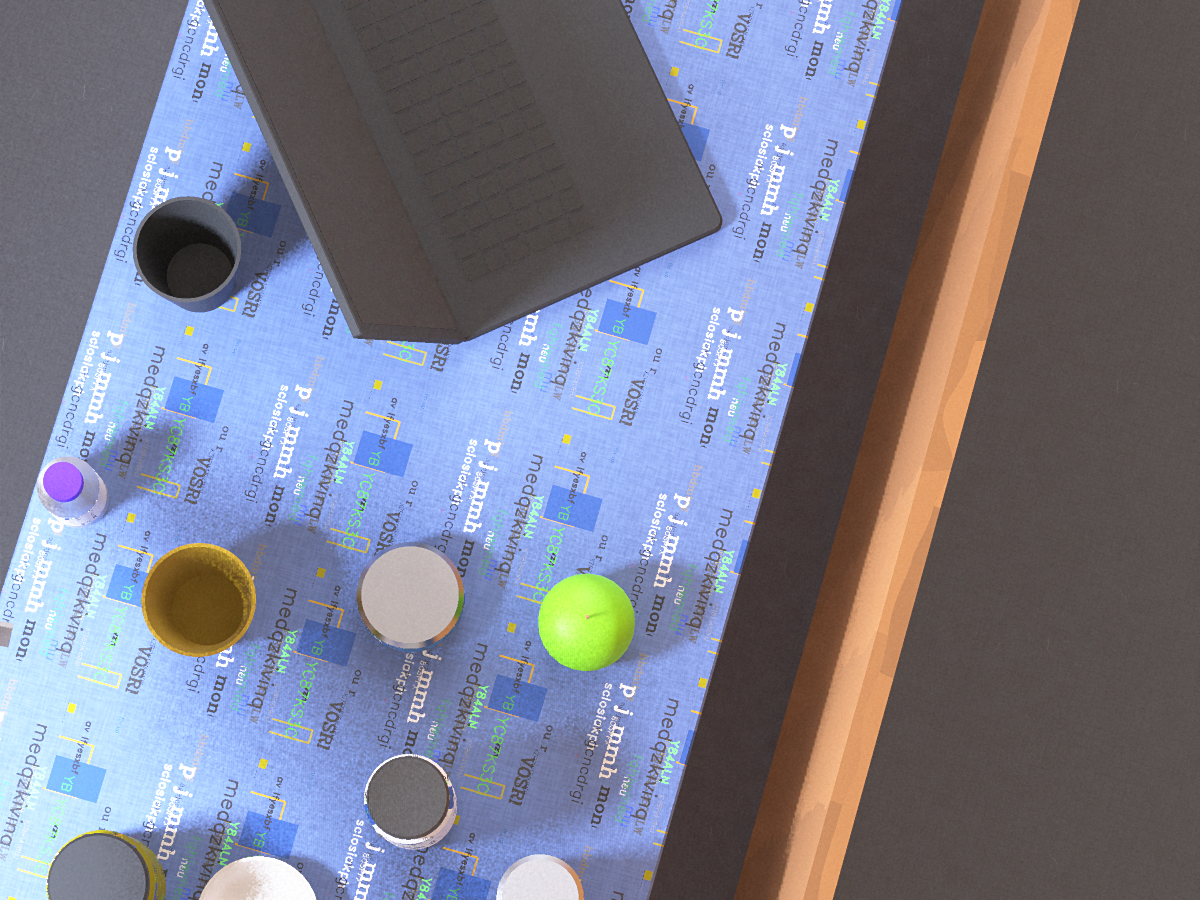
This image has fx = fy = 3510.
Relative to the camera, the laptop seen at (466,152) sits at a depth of 9.3 ft.
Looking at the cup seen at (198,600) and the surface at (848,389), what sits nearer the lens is the cup seen at (198,600).
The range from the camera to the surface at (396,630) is 9.1 ft.
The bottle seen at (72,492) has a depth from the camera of 8.9 ft.
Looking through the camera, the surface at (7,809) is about 9.1 ft away.
